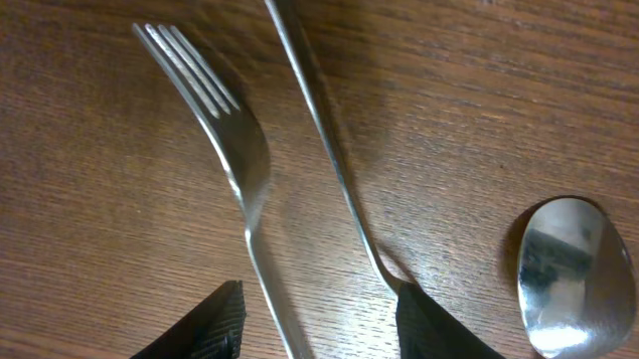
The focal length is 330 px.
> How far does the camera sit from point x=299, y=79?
11.3 centimetres, roughly.
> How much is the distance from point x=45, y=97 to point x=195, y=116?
Close to 5.5 centimetres.
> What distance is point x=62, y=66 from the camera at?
Maybe 11.3 centimetres.
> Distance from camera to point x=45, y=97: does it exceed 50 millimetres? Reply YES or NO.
YES
